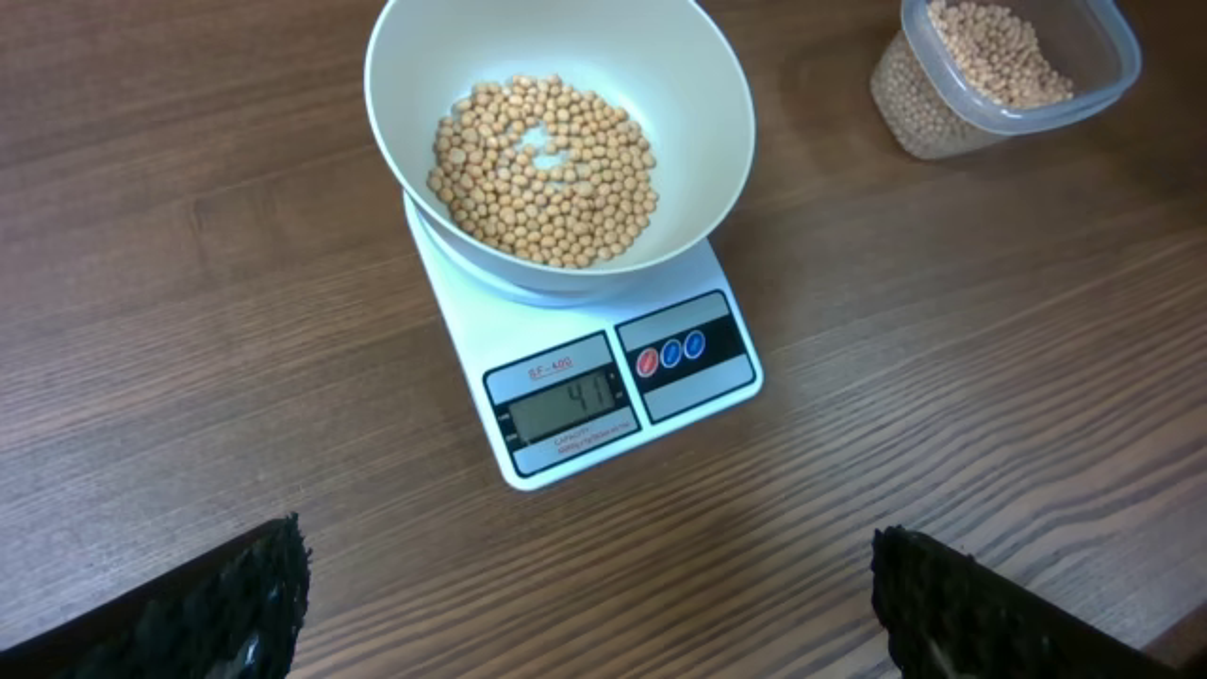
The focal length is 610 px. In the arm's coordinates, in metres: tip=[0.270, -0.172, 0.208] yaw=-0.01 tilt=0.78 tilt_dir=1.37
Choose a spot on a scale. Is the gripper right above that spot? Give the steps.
Scale: pixel (600, 368)
Going straight down, the gripper lands at: (517, 542)
Gap right in the image ≈ 0.036 m
Gap up in the image ≈ 0.086 m
Image right, in the arm's axes = (cos(yaw), sin(yaw)) = (cos(-0.01), sin(-0.01)) = (1.000, -0.010)
Image up, in the arm's axes = (-sin(yaw), cos(yaw)) = (0.010, 1.000)
Move = gap right * image right + gap up * image up = 0.036 * (1.000, -0.010) + 0.086 * (0.010, 1.000) = (0.037, 0.086) m
Target = tip + move = (0.270, -0.172) + (0.037, 0.086) = (0.307, -0.086) m
Distance to move = sqrt(0.037^2 + 0.086^2) = 0.094 m
Lined up (within 0.02 m)? 0.094 >= 0.02, so no
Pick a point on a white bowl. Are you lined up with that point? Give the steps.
White bowl: pixel (638, 49)
Going straight down, the gripper lands at: (517, 542)
Gap right in the image ≈ 0.044 m
Gap up in the image ≈ 0.243 m
Image right, in the arm's axes = (cos(yaw), sin(yaw)) = (cos(-0.01), sin(-0.01)) = (1.000, -0.010)
Image up, in the arm's axes = (-sin(yaw), cos(yaw)) = (0.010, 1.000)
Move = gap right * image right + gap up * image up = 0.044 * (1.000, -0.010) + 0.243 * (0.010, 1.000) = (0.046, 0.243) m
Target = tip + move = (0.270, -0.172) + (0.046, 0.243) = (0.316, 0.071) m
Distance to move = sqrt(0.046^2 + 0.243^2) = 0.247 m
Lined up (within 0.02 m)? 0.247 >= 0.02, so no
